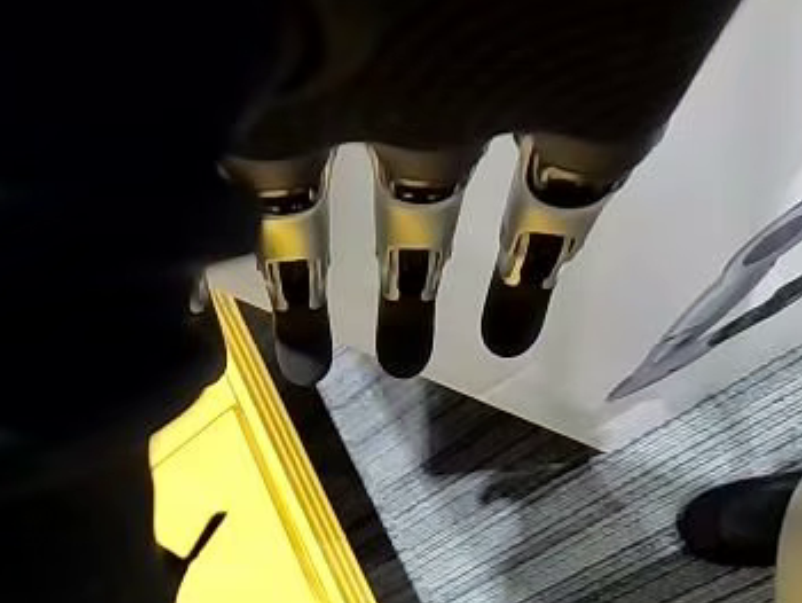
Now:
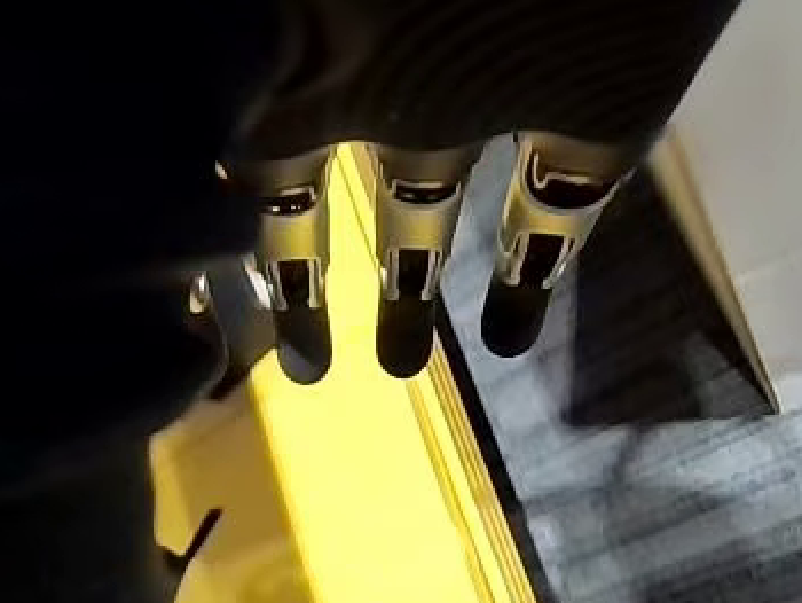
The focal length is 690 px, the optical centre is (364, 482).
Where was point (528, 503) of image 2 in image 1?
[403, 549]
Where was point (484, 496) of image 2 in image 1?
[340, 562]
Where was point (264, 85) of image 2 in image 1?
on the gripper
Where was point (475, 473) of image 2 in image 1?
[333, 542]
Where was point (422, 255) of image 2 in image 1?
on the gripper
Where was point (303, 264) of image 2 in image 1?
on the gripper
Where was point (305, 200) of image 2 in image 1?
on the gripper
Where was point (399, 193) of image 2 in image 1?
on the gripper
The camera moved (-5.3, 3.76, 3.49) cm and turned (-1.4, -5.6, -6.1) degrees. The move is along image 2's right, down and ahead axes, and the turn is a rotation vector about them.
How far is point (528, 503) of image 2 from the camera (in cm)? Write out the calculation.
Match in image 1: (403, 549)
Lens distortion: small
Without the rotation = (403, 549) rotated by (1.4, 5.6, 6.1) degrees = (464, 540)
Parallax in x = 464 - 528 = -64 px
Pixels from centre = 464 - 364 = 100 px
Depth = (focal length * move right - pixels from centre * move ahead) / parallax = (690 * (-5.3) - 100 * 3.49) / (-64) = (-3657 - 349) / (-64) = -4006 / (-64) = 62.6 cm
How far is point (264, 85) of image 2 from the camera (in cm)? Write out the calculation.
Match in image 1: it moves with the camera, so can't triangulate
Estimated depth ≈ 5.4 cm
